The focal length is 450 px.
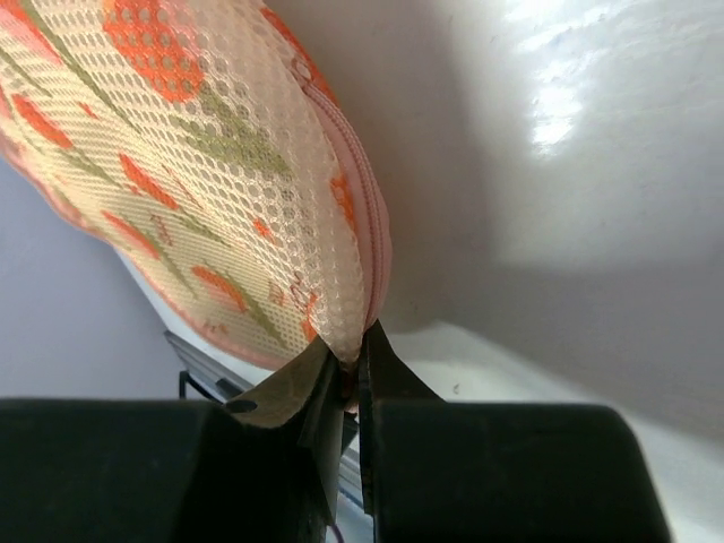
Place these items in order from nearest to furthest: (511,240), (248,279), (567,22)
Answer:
(567,22) < (511,240) < (248,279)

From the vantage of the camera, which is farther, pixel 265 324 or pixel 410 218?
pixel 265 324

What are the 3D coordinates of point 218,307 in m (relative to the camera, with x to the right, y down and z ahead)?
(-0.066, 0.018, 0.202)

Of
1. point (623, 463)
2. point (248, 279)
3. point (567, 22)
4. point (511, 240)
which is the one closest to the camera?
point (623, 463)

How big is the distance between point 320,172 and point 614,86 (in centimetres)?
6.2

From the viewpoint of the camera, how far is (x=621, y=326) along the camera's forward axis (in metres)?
0.103

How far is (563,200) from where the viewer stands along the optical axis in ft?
0.316

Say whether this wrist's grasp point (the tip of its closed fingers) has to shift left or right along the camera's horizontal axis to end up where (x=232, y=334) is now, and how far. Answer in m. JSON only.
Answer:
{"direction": "left", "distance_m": 0.056}

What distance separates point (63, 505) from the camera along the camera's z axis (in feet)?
0.101

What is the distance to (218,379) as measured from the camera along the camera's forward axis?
506 millimetres

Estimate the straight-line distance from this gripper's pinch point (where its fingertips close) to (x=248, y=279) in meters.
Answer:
0.051

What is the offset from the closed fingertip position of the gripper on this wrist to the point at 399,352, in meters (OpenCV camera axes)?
(0.019, 0.017, 0.037)

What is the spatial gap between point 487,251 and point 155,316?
0.629m

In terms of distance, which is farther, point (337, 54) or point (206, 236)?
point (206, 236)

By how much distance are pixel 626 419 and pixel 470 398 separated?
58 mm

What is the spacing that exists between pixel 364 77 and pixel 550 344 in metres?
0.087

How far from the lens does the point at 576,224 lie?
97 millimetres

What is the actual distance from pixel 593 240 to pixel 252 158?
0.265ft

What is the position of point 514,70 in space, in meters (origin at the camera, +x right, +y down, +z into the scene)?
(0.029, -0.039, 0.089)

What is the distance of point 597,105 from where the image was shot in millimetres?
81

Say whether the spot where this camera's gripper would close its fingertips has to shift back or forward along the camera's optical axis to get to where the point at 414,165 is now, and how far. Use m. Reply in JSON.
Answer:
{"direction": "back", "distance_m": 0.027}

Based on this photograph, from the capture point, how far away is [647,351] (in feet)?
0.334

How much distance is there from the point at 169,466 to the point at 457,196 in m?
0.099

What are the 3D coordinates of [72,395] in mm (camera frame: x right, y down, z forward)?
(-386, 170, 591)

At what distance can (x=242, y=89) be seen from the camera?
0.105m

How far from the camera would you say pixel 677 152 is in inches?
3.01

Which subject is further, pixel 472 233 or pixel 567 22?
pixel 472 233
